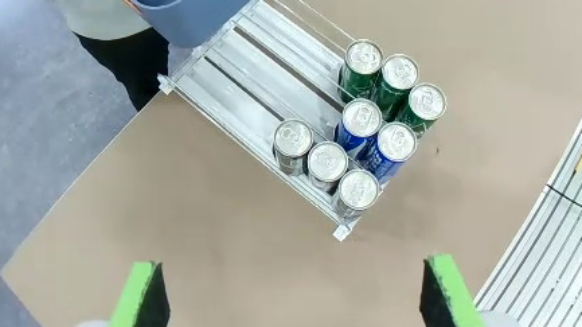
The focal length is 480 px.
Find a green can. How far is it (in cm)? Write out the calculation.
Position in the image: (363, 59)
Opposite edges: (342, 67), (376, 78)
Apparent size = √((376 - 342)² + (78 - 67)²) = 36 px
True size ≈ 4.9 cm
Distance = focal length · true size / apparent size = 480 · 4.9 / 36 = 65.3 cm
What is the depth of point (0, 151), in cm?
163.7
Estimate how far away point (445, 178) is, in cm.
73.3
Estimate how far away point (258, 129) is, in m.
0.75
